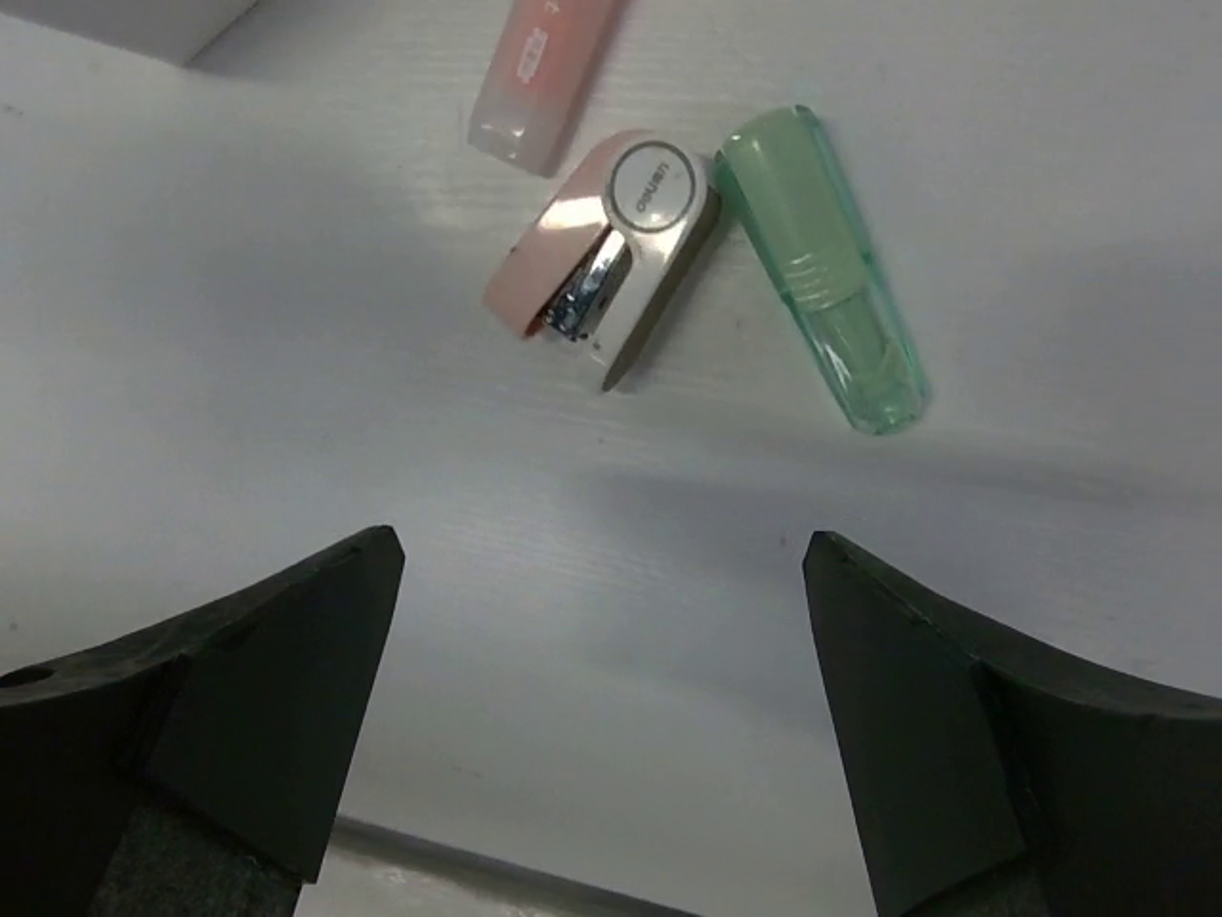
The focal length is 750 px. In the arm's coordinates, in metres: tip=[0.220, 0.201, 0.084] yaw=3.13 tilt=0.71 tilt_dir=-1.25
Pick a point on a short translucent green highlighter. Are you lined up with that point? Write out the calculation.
Short translucent green highlighter: pixel (783, 182)
Spot straight below the gripper: (675, 470)
Gap right in the image ≈ 0.028 m
Gap up in the image ≈ 0.076 m
Image right, in the arm's axes = (cos(yaw), sin(yaw)) = (cos(3.13), sin(3.13)) = (-1.000, 0.012)
Image up, in the arm's axes = (-sin(yaw), cos(yaw)) = (-0.012, -1.000)
Move = gap right × image right + gap up × image up = 0.028 × (-1.000, 0.012) + 0.076 × (-0.012, -1.000) = (-0.029, -0.076) m
New position = tip + move = (0.220, 0.201) + (-0.029, -0.076) = (0.191, 0.125) m
Length of the move = √((-0.029)² + (-0.076)²) = 0.081 m
Lined up (within 0.02 m)? 0.081 ≥ 0.02, so no
